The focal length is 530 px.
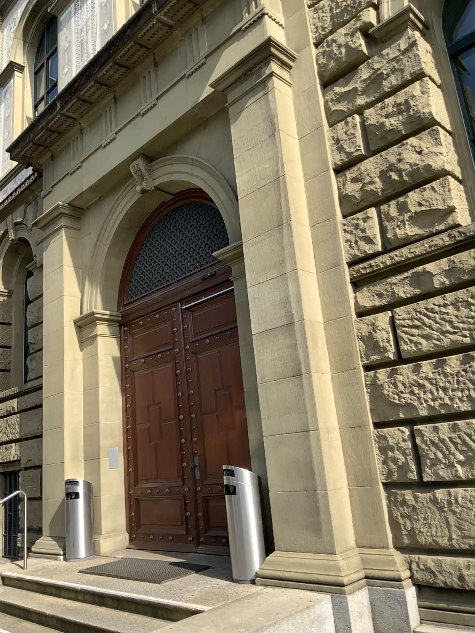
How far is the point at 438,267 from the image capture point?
4.46 m

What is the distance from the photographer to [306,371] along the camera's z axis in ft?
16.0

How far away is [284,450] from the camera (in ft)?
16.2

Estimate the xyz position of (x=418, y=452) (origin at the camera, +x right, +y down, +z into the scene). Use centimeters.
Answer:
(149, 117, 432)

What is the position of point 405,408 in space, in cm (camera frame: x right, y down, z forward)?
(142, 83, 443)

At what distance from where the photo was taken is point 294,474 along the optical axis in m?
4.82

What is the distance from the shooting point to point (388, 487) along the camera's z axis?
4.49 metres

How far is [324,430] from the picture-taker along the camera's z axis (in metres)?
4.66

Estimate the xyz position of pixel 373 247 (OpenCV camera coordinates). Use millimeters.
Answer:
(1292, -588, 4969)

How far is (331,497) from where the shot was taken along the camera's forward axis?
4469 millimetres

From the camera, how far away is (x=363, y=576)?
171 inches

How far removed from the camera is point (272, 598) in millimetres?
4094

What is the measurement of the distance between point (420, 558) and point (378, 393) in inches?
52.6

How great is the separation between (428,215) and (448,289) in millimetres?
714
